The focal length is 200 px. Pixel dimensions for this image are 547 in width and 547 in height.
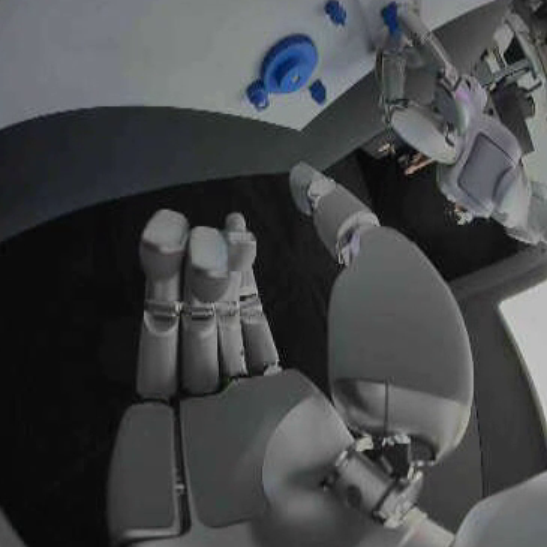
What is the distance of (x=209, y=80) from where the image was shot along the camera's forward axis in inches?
5.54

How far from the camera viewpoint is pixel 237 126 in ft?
0.789

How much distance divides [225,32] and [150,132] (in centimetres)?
11.0

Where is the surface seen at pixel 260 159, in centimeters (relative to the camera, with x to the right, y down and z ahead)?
(-2.9, -18.7, 38.9)

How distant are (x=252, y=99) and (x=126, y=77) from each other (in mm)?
120

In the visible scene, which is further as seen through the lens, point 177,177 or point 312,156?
point 312,156

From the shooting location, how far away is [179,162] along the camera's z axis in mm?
244

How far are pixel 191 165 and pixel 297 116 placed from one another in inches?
6.90

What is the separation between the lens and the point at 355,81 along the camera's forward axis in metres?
0.236

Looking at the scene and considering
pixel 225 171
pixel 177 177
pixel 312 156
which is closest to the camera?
pixel 177 177

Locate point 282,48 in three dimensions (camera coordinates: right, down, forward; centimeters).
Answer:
(0.6, -15.2, 13.0)

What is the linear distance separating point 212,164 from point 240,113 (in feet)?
0.364

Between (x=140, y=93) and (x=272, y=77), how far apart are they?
11.9cm

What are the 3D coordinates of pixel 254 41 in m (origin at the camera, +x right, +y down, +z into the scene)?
(-0.018, -0.151, 0.121)

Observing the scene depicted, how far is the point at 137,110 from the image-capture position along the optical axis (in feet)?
0.418

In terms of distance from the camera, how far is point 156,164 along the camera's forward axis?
0.712ft

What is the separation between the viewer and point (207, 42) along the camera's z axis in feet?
0.344

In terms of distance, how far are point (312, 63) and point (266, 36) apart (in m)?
0.056

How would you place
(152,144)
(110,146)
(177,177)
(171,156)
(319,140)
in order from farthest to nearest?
(319,140) → (177,177) → (171,156) → (152,144) → (110,146)

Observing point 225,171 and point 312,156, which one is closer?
point 225,171

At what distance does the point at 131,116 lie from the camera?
0.129 meters

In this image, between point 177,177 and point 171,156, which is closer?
point 171,156

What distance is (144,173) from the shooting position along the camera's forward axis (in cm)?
21.7
